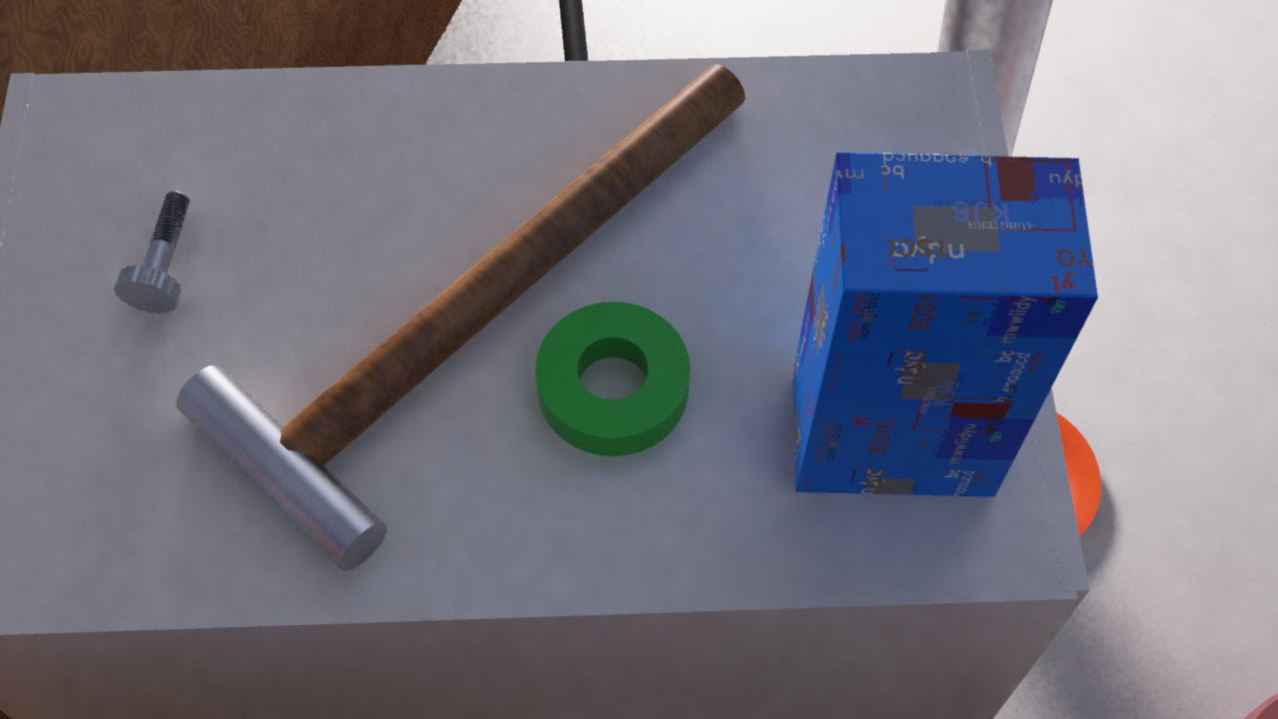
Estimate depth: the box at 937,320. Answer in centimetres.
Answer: 55
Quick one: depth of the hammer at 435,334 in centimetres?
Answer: 70
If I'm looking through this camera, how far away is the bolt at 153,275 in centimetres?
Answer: 71
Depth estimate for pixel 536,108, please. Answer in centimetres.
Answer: 79
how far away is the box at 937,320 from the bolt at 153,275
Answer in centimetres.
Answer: 37
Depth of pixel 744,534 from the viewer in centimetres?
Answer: 68
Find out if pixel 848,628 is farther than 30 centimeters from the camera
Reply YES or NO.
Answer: YES
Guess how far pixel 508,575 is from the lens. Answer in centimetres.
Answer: 67
